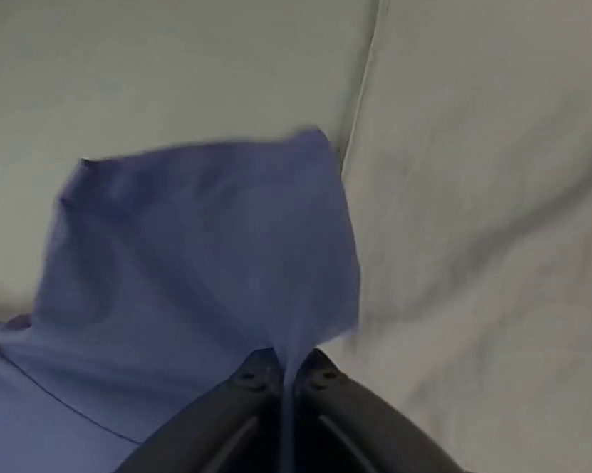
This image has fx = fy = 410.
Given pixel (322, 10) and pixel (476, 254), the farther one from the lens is pixel (322, 10).
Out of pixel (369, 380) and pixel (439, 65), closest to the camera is pixel (369, 380).
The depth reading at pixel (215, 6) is 29.1 cm.
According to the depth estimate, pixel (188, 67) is 26.5 cm from the camera.
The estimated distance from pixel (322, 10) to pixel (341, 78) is 7.7 cm.
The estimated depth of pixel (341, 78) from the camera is 25.2 cm.
